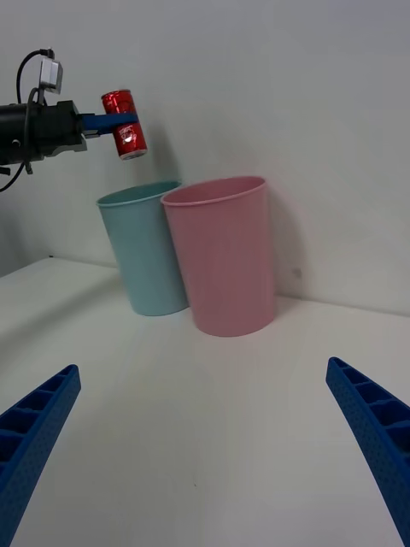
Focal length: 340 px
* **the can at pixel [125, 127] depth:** 511 millimeters
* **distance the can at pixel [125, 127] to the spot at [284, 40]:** 253 millimeters
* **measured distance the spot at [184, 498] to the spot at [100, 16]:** 770 millimeters
